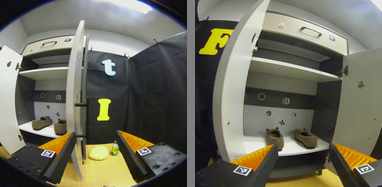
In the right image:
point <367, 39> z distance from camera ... 192.6 cm
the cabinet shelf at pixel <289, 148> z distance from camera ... 50.2 cm
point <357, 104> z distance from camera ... 41.9 cm
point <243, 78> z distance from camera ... 31.7 cm
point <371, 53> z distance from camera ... 35.0 cm
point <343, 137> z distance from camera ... 45.2 cm
